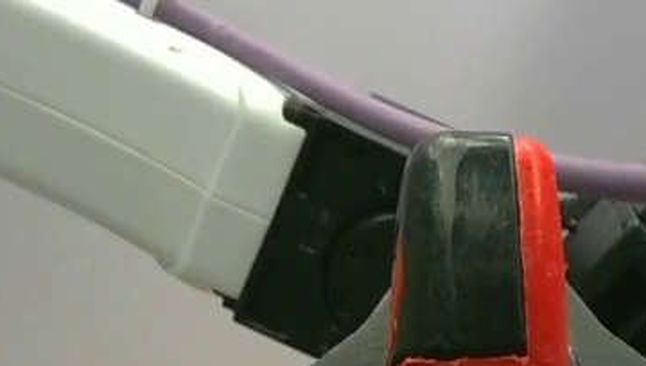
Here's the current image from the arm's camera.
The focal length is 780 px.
(1) Guess how far the point at (4, 300) is from the lens.
Solution: 61.0 cm.
(2) Guess how far the point at (225, 246) is from the lens.
Solution: 20.8 cm.
(3) Guess how far the point at (359, 252) is from the lens.
Solution: 19.6 cm.
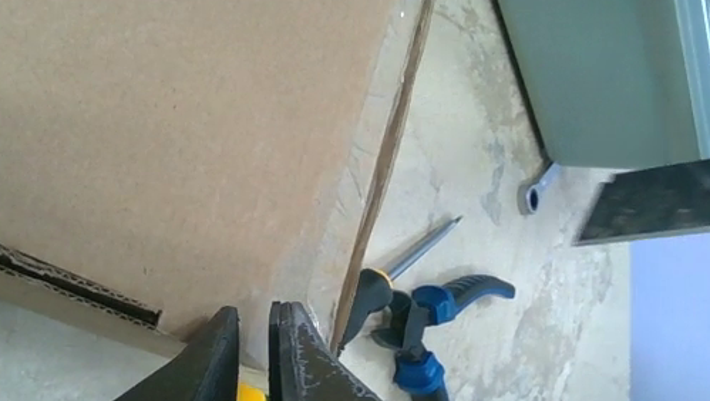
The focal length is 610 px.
(4) Guess how far the point at (370, 177) is from the lens.
Solution: 20.5 cm.
(5) Guess how far the point at (547, 287) is from the lens.
Solution: 50.0 cm.
(6) Guess how far the point at (51, 268) is from the lens.
Solution: 11.7 cm.
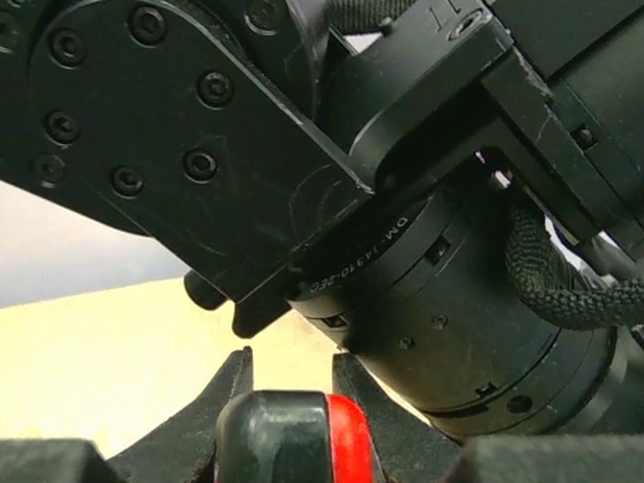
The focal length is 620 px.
(7) Guess how far the point at (82, 353) is from the lens.
Solution: 52.7 cm.
(8) Guess how far the point at (571, 48) is from the lens.
Solution: 10.5 cm.
(9) Guess how far the point at (369, 348) is from the lens.
Solution: 13.9 cm.
